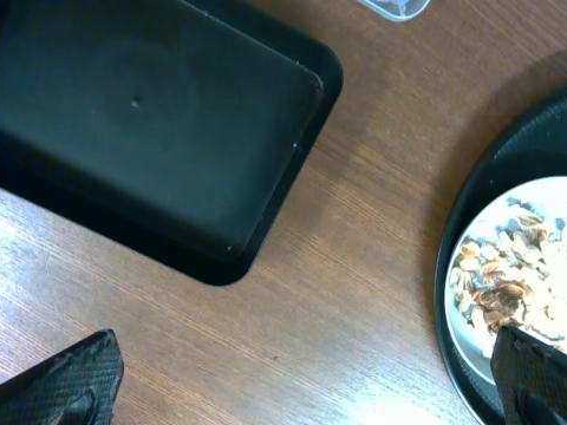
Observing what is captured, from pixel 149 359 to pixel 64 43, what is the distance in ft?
0.859

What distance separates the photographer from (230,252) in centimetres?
32.1

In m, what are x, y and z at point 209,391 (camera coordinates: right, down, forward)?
(-0.063, 0.155, 0.335)

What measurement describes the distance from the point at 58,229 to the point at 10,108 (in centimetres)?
10.0

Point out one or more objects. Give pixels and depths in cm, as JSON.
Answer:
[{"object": "shallow black tray", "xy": [134, 118], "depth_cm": 31.0}]

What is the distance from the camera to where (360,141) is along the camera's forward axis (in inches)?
12.25

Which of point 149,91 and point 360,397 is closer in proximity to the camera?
point 149,91

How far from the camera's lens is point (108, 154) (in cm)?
31.3

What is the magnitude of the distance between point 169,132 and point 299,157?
4.12 inches

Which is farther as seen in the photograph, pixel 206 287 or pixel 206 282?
pixel 206 287

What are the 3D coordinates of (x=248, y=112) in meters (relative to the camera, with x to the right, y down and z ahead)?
(-0.027, -0.079, 0.309)

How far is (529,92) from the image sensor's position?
1.005 feet

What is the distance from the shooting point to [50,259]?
1.059ft

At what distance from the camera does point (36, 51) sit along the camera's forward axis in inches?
12.03

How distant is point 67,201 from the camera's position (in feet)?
1.027

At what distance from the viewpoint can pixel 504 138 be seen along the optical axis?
299mm

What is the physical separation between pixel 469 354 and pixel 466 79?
0.753 ft
